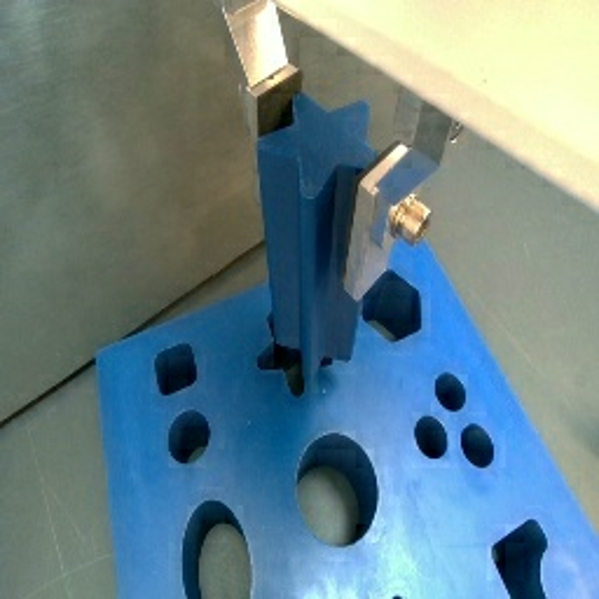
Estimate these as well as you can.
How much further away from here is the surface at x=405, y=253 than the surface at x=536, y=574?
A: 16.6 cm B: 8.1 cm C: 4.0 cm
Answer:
B
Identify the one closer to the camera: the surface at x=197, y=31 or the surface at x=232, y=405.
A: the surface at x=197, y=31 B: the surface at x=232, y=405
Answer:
B
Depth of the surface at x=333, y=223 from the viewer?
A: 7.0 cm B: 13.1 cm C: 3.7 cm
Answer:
B
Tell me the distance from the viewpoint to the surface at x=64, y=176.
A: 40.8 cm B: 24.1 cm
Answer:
B
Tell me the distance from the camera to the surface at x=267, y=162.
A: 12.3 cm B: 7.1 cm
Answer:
A
